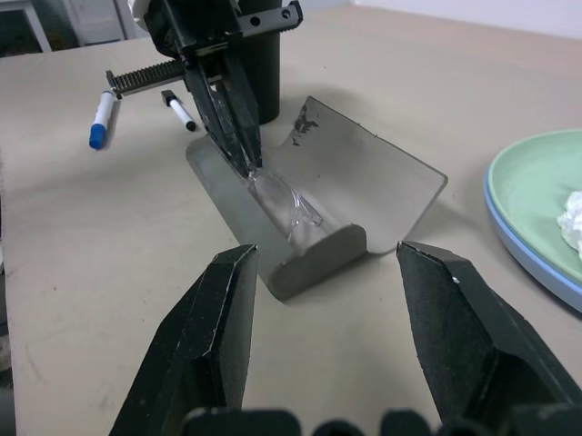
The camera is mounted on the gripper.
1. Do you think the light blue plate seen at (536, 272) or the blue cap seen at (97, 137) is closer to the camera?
the light blue plate
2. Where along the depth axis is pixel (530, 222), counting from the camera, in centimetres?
20.6 cm
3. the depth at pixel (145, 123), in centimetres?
35.3 cm
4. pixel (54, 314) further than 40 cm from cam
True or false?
false
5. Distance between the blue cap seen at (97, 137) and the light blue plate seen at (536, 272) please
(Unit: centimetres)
33.5 cm
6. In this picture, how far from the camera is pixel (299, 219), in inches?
8.4 in
